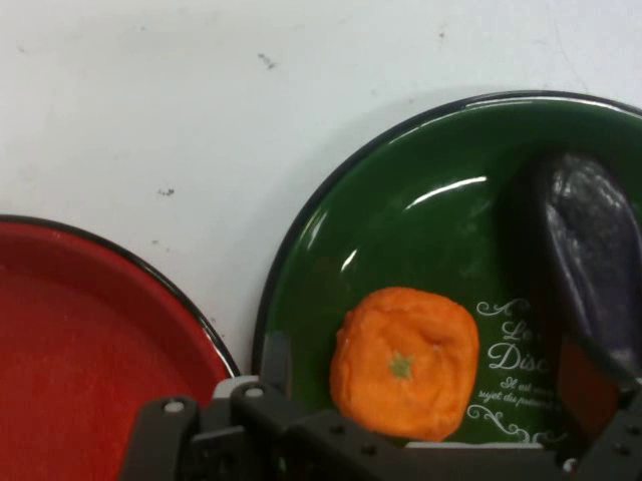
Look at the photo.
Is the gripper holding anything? It doesn't appear to be
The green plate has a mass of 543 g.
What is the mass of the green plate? The green plate has a mass of 543 g.
If I'm looking through this camera, how far away is the squat orange fruit at (x=406, y=361)? In centimetres, please. Just the number. 21.6
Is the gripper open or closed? Open
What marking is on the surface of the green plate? White decorative lettering with swirls
